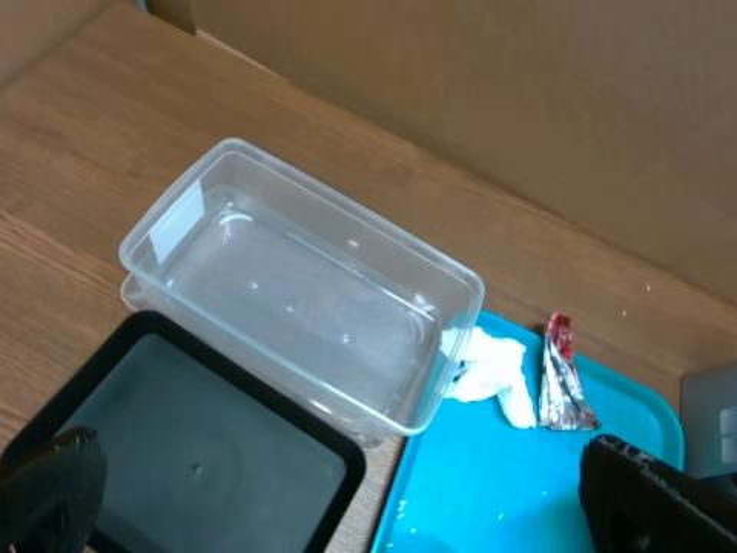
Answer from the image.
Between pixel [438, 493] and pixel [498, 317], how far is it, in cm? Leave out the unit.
21.5
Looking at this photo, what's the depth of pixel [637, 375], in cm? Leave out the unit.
63.9
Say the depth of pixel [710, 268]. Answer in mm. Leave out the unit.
698
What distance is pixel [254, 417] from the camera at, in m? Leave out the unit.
0.486
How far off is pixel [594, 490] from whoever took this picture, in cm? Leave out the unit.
9.3
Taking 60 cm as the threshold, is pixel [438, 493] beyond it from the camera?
No
